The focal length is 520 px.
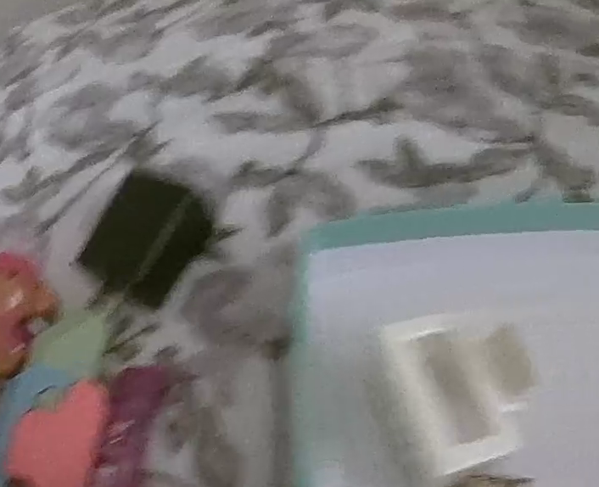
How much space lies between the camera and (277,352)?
0.631 ft

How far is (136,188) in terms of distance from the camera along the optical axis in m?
0.217

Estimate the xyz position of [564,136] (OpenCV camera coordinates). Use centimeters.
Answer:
(13.5, -6.3, 24.1)

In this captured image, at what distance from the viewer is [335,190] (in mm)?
234

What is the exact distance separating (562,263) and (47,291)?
0.217 meters

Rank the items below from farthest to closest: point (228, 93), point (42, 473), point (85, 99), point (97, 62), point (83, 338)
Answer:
1. point (97, 62)
2. point (85, 99)
3. point (228, 93)
4. point (83, 338)
5. point (42, 473)

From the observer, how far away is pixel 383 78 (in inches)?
10.79

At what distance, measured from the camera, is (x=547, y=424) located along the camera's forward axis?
0.159m

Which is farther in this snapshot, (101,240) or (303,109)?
(303,109)

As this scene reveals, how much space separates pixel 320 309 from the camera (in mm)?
194

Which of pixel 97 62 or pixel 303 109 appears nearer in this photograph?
pixel 303 109

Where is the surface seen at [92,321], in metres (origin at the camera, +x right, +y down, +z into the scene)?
(-0.081, 0.029, 0.193)

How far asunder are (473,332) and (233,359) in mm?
90

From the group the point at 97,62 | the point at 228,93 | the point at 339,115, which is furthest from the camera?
the point at 97,62

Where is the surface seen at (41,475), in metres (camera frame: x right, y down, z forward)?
(-0.087, 0.075, 0.147)

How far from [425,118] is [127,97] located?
174 mm

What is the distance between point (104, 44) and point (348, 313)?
29.5cm

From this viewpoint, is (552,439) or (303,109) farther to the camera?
(303,109)

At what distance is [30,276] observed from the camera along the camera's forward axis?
206 mm

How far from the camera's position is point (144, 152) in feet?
0.885

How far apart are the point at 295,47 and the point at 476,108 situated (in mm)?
114

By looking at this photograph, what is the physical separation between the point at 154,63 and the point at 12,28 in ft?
0.790

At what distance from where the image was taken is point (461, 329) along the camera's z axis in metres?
0.160
